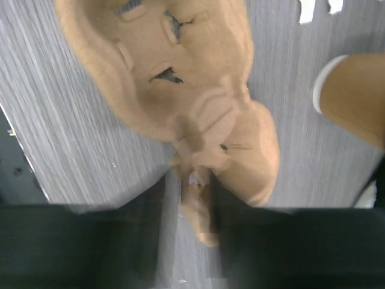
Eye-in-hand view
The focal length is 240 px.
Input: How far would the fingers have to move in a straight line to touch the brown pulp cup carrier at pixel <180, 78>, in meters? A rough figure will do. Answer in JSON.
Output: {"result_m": 0.06}
